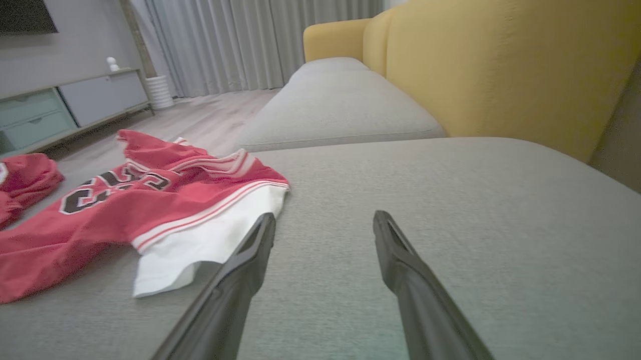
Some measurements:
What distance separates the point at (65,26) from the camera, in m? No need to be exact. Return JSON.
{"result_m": 2.0}
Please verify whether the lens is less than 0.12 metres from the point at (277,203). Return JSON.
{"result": false}
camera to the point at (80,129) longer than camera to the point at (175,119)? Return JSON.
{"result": false}
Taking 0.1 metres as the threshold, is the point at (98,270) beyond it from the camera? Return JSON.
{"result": true}
